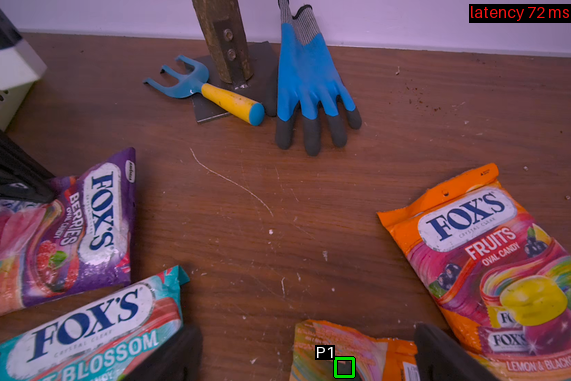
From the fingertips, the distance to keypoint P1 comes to 0.091 m.
